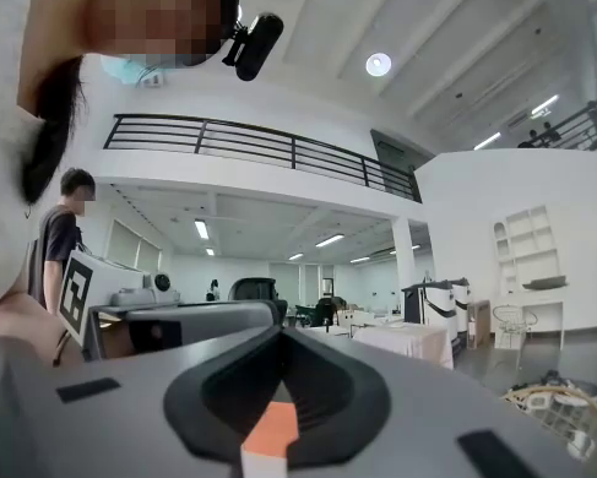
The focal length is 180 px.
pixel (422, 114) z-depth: 429.8 centimeters
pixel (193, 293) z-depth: 503.7 centimeters
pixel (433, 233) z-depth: 340.5 centimeters
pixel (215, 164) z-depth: 220.3 centimeters
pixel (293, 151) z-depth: 286.6 centimeters
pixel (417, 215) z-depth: 351.4 centimeters
